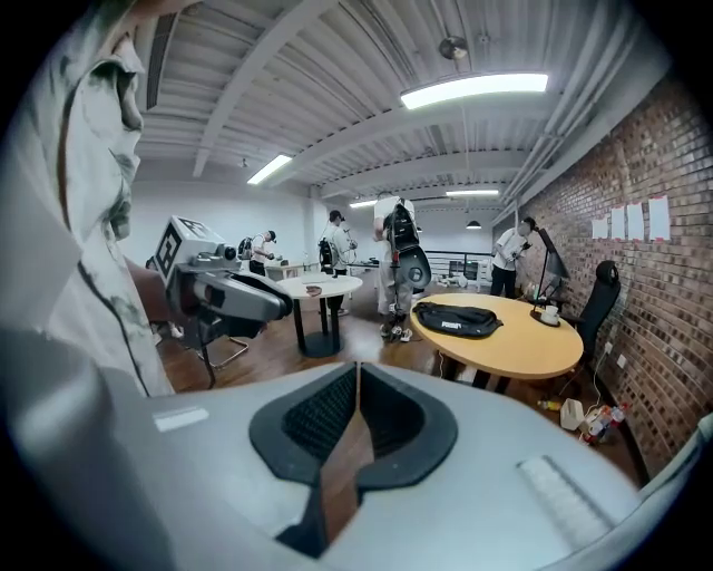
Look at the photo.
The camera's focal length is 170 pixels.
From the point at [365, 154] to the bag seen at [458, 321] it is 389 cm.
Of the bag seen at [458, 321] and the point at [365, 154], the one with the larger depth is the point at [365, 154].
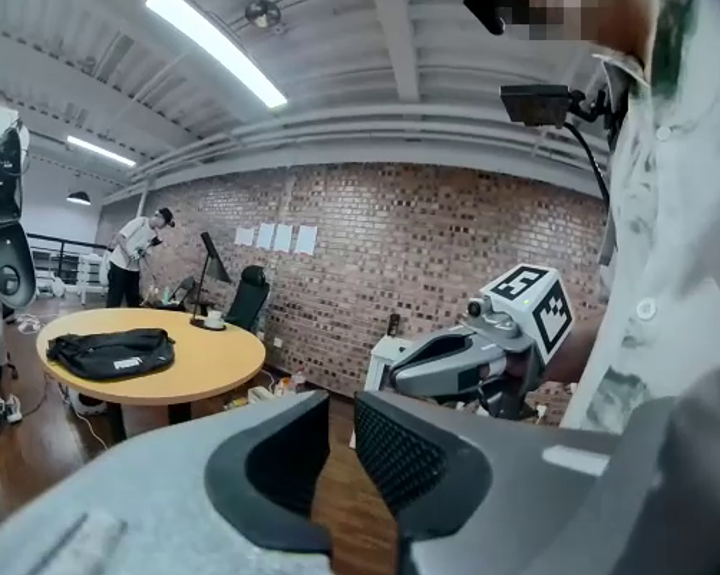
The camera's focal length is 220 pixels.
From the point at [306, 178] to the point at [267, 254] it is 106 cm.
